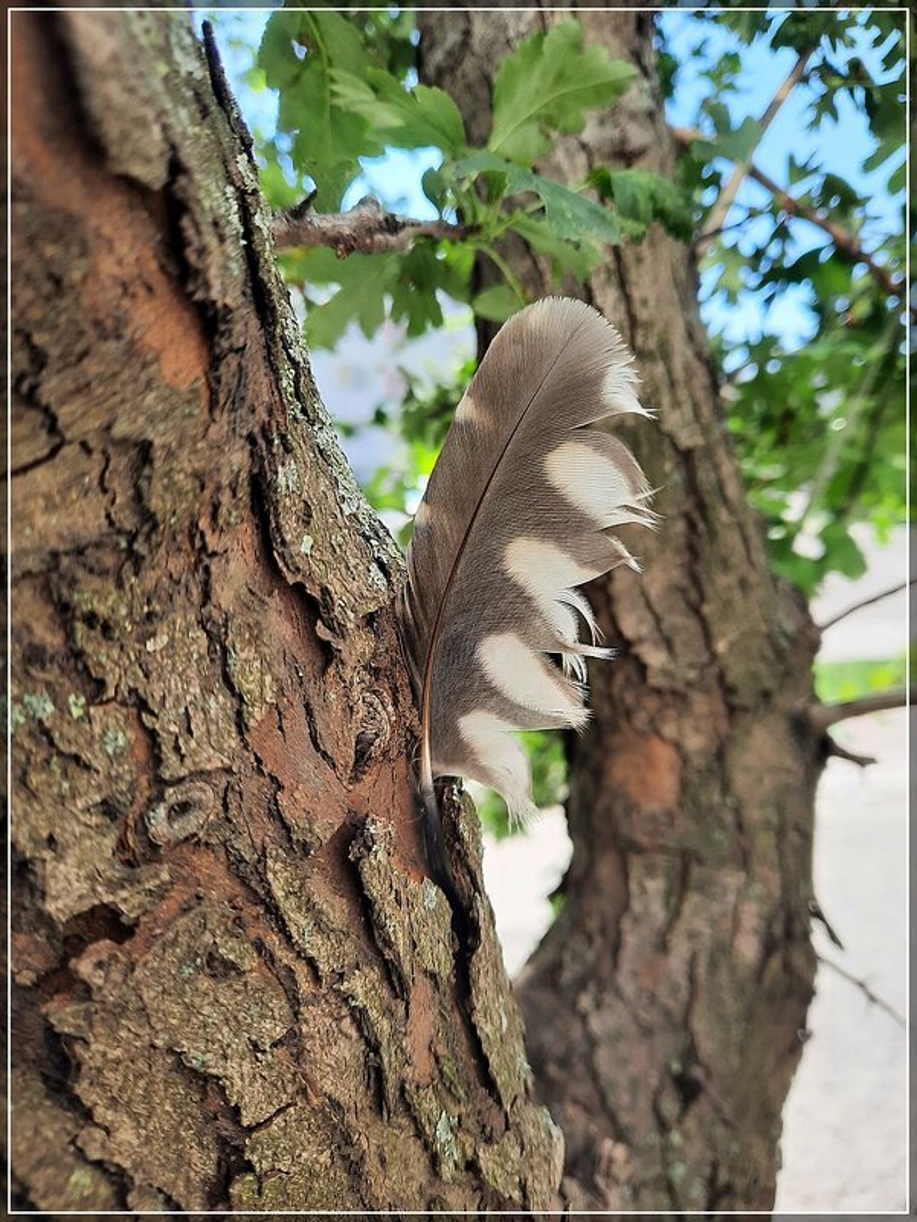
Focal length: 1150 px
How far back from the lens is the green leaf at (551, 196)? 26.4 cm.
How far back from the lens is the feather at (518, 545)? 24.2 cm.
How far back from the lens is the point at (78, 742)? 19.8 cm.
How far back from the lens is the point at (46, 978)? 20.5 cm.
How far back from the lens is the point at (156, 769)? 20.5 cm.
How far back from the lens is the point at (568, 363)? 22.7 cm.
